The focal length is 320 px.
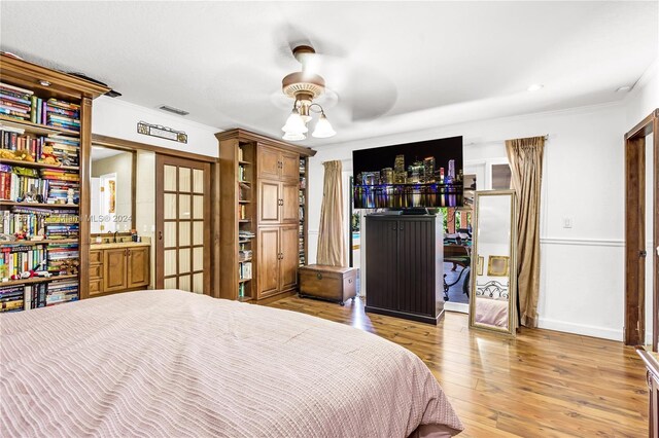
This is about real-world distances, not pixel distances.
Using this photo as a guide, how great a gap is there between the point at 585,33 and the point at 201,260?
14.0ft

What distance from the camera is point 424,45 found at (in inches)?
83.6

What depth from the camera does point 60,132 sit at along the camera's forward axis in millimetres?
2521

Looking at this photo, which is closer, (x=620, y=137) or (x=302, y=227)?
(x=620, y=137)

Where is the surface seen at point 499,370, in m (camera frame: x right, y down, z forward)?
(1.33, 1.19, 2.48)

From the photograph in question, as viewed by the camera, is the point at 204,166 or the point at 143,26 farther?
the point at 204,166

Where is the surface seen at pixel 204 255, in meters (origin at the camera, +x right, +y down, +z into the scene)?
(-1.64, 0.48, 4.17)

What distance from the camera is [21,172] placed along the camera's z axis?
243 centimetres

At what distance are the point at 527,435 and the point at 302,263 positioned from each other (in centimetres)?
376

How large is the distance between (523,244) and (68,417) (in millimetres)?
3892

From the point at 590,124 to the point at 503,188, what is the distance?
3.30ft

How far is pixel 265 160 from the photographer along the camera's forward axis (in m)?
4.38

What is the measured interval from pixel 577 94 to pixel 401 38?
2031 mm

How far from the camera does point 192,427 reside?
76 cm

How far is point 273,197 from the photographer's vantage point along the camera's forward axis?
4.52 metres

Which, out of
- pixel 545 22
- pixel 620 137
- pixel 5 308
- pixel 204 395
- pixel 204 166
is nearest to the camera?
pixel 204 395

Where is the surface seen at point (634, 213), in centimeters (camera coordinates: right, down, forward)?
(285, -5, 297)

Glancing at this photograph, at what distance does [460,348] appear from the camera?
114 inches

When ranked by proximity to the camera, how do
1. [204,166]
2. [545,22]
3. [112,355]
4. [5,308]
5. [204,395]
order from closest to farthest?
[204,395] < [112,355] < [545,22] < [5,308] < [204,166]

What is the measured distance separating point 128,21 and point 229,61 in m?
0.64

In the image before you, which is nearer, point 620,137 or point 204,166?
point 620,137

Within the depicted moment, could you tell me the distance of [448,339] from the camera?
10.2 feet

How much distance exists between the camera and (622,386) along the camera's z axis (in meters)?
2.26
